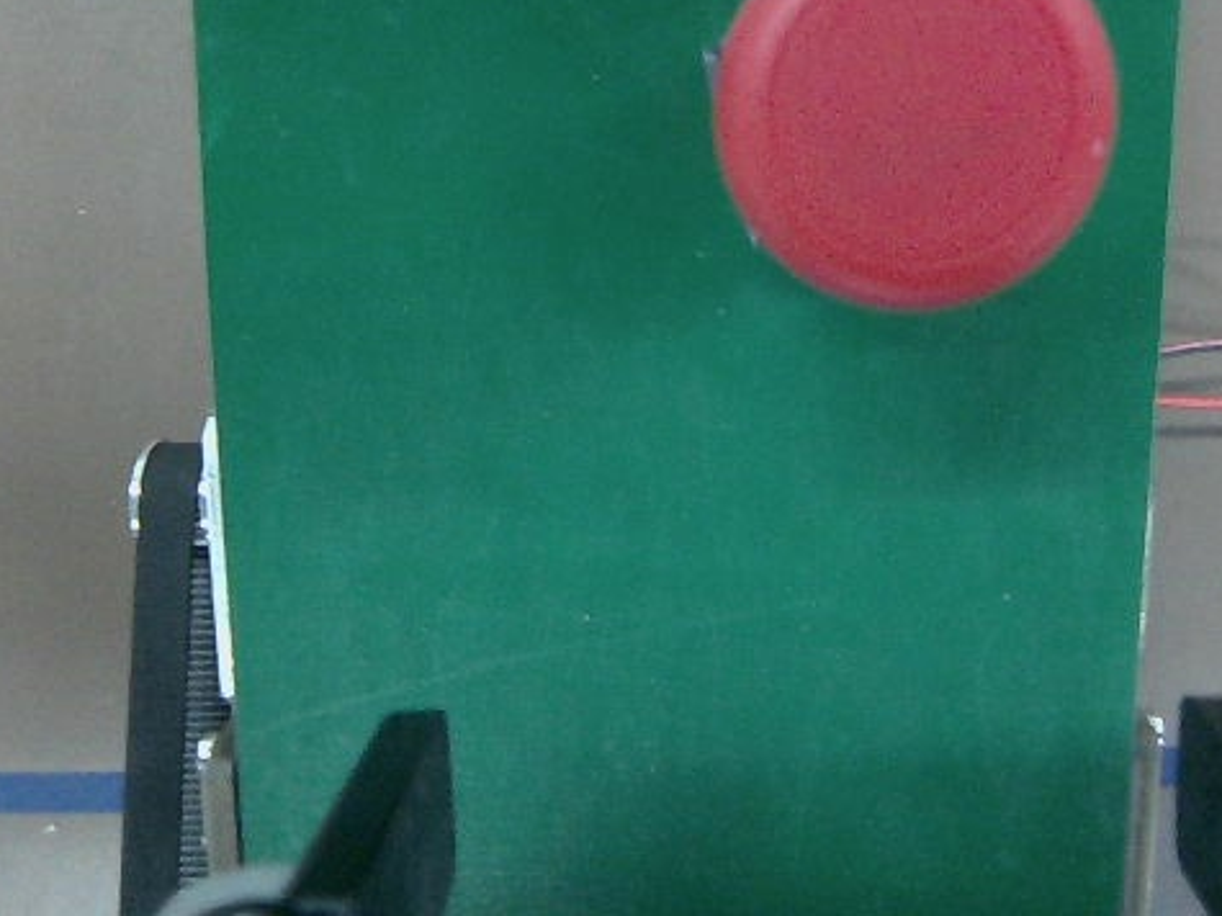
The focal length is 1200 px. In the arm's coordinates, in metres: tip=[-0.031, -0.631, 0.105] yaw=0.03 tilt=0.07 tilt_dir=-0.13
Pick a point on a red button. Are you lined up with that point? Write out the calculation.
Red button: at (919, 106)
Spot straight below the gripper: (775, 623)
Gap right in the picture ≈ 0.017 m
Gap up in the picture ≈ 0.083 m
Picture right, in the arm's axes = (cos(yaw), sin(yaw)) = (cos(0.03), sin(0.03)) = (1.000, 0.030)
Picture up, in the arm's axes = (-sin(yaw), cos(yaw)) = (-0.030, 1.000)
Move = gap right × picture right + gap up × picture up = 0.017 × (1.000, 0.030) + 0.083 × (-0.030, 1.000) = (0.015, 0.084) m
Target = tip + move = (-0.031, -0.631) + (0.015, 0.084) = (-0.016, -0.547) m
Distance to move = √(0.015² + 0.084²) = 0.085 m
Lined up (within 0.02 m)? 0.085 ≥ 0.02, so no
